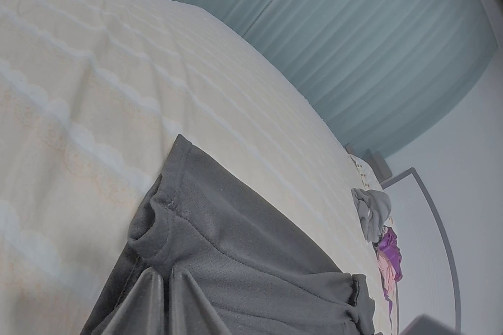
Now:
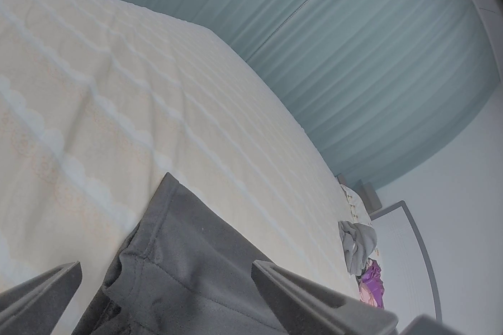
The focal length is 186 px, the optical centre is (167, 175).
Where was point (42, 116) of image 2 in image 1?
[45, 90]
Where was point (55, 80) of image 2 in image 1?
[54, 58]
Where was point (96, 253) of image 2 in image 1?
[113, 218]
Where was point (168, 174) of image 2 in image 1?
[180, 135]
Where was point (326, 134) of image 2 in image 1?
[330, 104]
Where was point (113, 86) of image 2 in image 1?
[113, 60]
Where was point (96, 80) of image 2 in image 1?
[96, 55]
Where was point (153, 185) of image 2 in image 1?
[166, 148]
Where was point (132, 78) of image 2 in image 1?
[131, 52]
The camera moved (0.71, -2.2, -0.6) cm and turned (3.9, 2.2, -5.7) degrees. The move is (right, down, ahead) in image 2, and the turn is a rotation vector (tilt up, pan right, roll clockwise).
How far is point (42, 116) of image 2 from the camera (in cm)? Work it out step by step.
In image 1: (45, 90)
Lens distortion: too large to triangulate
Depth by eye ≈ 13.6 cm
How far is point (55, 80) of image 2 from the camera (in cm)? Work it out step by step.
In image 1: (54, 58)
Lens distortion: too large to triangulate
Depth by eye ≈ 16.1 cm
